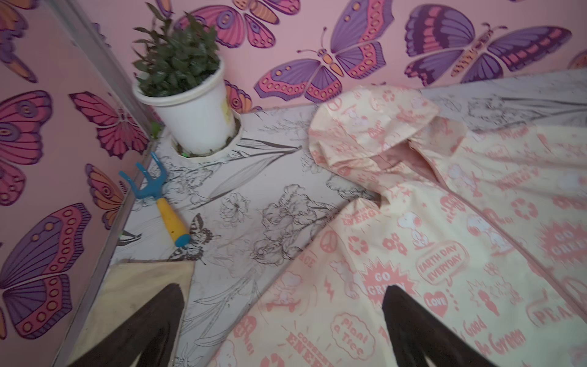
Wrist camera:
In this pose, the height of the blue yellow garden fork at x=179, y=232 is 2.4 centimeters.
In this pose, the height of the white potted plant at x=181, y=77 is 19.9 centimeters.
